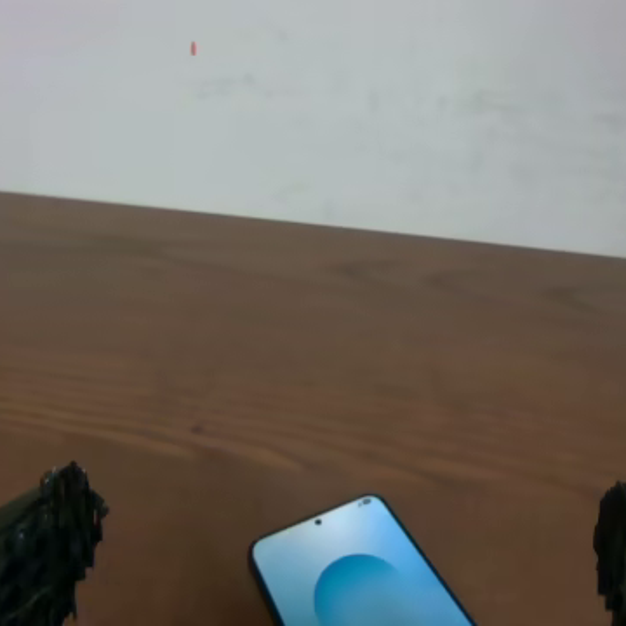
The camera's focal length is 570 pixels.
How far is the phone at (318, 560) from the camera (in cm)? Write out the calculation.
Real size ~ 8.2 cm
Edges: (251, 560), (426, 560)
Size in pixels = 426 - 251 = 175 px
Depth = focal length * real size / size in pixels = 570 * 8.2 / 175 = 26.7 cm
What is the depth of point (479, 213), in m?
0.60
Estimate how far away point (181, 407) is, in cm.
35.7
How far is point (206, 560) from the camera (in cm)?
26.8
